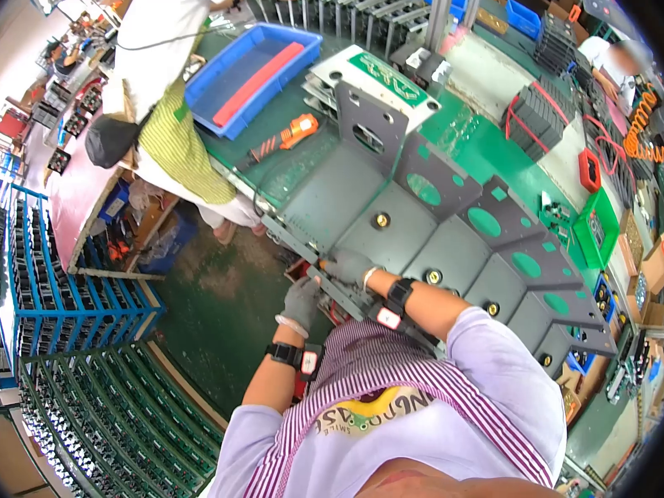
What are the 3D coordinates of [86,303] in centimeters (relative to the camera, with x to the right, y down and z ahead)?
(-117.4, 27.7, 77.7)

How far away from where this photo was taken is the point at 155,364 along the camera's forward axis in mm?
1107

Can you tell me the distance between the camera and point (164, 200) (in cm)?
106.3

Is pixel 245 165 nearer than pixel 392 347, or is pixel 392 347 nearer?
pixel 392 347

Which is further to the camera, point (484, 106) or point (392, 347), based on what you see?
point (484, 106)

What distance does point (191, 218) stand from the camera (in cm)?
136.1

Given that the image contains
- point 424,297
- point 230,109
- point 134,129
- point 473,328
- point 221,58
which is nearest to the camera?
point 473,328

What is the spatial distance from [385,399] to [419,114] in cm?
51.0

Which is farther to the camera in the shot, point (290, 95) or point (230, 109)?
point (290, 95)

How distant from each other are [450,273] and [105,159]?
2.941 ft

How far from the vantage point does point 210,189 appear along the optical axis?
71.5 centimetres

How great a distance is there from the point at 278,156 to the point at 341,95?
0.24m

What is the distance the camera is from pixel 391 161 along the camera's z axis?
52.9 cm

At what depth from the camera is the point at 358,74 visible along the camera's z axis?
0.48 metres

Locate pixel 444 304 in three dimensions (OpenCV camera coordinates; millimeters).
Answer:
(174, 84, 359)

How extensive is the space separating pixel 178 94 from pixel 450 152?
2.360 feet

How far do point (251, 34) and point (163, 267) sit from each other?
133.6 centimetres

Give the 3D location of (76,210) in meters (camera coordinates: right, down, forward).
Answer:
(-1.117, -0.166, 0.682)

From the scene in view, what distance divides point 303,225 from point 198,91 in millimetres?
601

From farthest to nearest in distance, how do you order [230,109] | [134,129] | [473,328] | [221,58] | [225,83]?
[225,83] > [221,58] > [230,109] > [134,129] > [473,328]

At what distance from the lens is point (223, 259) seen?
1.40 m

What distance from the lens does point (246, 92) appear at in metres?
0.56

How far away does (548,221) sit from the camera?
51.8cm
